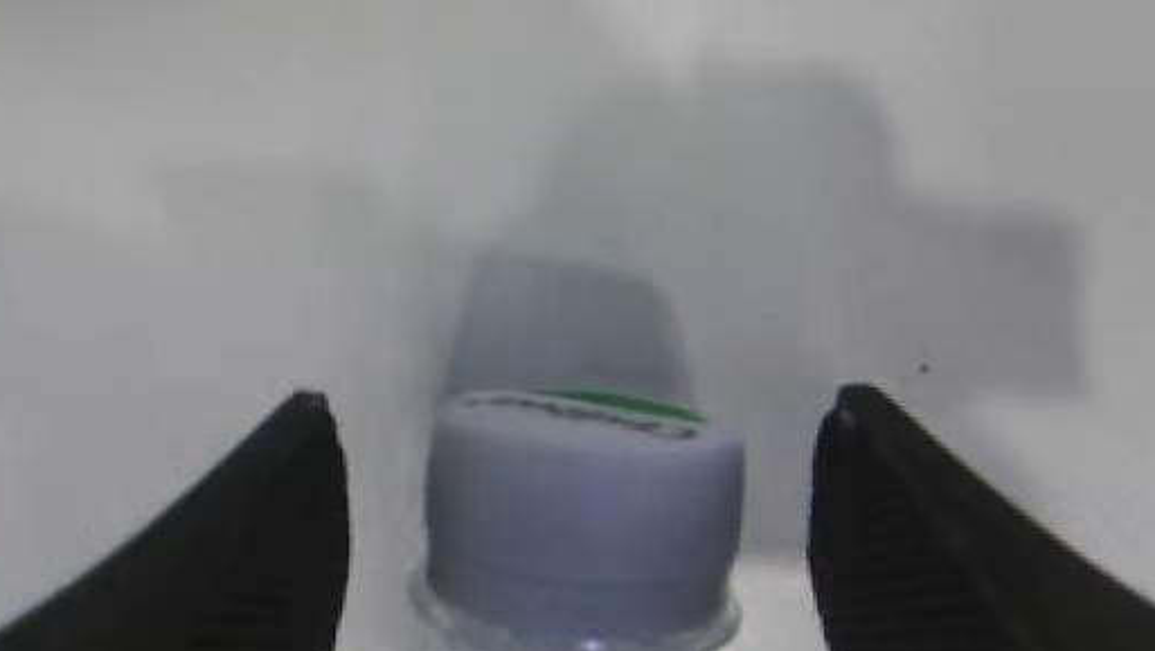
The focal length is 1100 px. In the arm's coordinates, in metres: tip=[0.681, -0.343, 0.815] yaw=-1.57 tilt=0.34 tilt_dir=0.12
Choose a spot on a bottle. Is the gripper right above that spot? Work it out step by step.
Bottle: pixel (572, 602)
Going straight down, the gripper lands at: (574, 420)
Offset right in the picture ≈ 0.001 m
Offset up in the picture ≈ -0.010 m
Picture right, in the arm's axes = (cos(yaw), sin(yaw)) = (cos(-1.57), sin(-1.57)) = (0.001, -1.000)
Picture up, in the arm's axes = (-sin(yaw), cos(yaw)) = (1.000, 0.001)
Move = offset right * picture right + offset up * picture up = 0.001 * (0.001, -1.000) + (-0.010) * (1.000, 0.001) = (-0.010, -0.001) m
Goal = tip + move = (0.681, -0.343) + (-0.010, -0.001) = (0.671, -0.344) m
Distance to move = sqrt((-0.010)^2 + (-0.001)^2) = 0.010 m
Lined up (within 0.02 m)? 0.010 < 0.02, so yes
